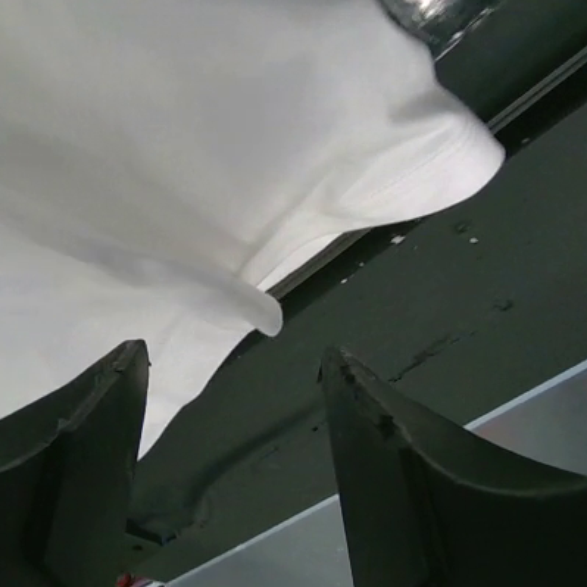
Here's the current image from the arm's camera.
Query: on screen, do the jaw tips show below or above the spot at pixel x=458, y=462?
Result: above
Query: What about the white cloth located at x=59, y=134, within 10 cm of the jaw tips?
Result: yes
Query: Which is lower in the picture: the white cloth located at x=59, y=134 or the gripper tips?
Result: the gripper tips
